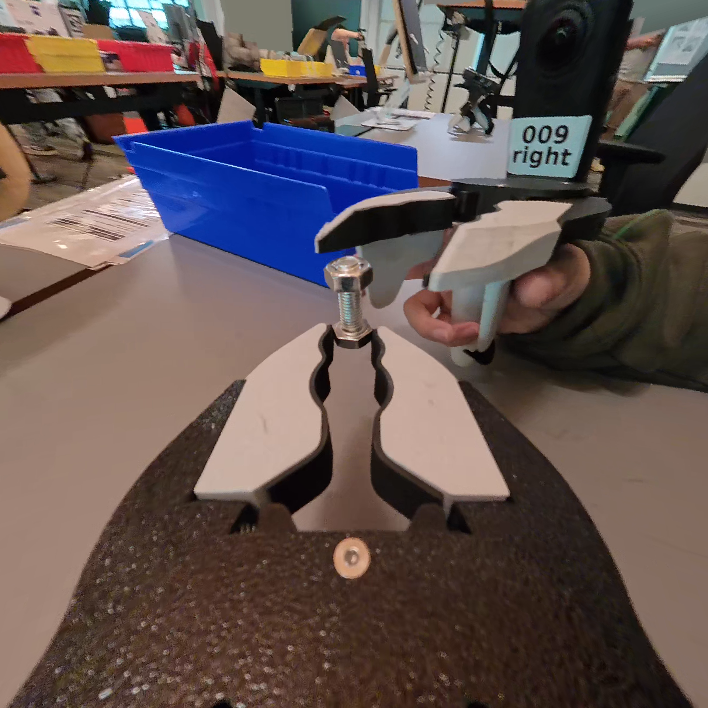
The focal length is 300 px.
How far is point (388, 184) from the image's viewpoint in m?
0.40

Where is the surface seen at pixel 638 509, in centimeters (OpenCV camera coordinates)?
(16.5, 9.0, 17.2)

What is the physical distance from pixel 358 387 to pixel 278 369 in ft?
0.44

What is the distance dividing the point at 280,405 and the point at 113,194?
608 mm

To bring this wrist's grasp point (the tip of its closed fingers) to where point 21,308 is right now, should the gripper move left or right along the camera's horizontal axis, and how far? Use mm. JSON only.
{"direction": "left", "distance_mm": 305}

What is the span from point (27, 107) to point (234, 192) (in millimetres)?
1600

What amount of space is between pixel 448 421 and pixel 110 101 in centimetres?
213.6

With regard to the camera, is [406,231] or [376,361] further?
[406,231]

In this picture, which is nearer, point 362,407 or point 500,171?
point 362,407

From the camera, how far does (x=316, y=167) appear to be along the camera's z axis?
44.2cm

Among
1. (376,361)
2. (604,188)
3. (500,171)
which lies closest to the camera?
(376,361)

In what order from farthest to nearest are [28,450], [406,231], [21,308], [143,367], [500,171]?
[500,171], [21,308], [143,367], [28,450], [406,231]

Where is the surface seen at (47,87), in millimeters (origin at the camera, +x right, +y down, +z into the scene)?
(-1164, -1013, 1128)

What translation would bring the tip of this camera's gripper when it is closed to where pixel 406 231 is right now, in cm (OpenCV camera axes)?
(2.7, -5.2, 1.0)

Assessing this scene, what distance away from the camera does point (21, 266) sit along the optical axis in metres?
0.32

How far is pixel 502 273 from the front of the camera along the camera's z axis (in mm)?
102

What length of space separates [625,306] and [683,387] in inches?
4.42

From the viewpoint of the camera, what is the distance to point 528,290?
0.14 m

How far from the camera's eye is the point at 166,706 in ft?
0.12

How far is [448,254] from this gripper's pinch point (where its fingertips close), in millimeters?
61

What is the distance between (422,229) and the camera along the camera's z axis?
0.518 feet

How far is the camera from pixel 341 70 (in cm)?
388.3

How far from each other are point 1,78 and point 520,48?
1731 millimetres

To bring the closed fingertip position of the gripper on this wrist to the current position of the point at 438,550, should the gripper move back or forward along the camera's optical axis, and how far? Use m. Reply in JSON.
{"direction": "back", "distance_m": 0.093}

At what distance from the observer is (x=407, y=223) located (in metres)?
0.15

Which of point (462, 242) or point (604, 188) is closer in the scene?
point (462, 242)

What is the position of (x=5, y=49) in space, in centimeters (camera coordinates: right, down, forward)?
(-124.8, -109.1, 106.4)
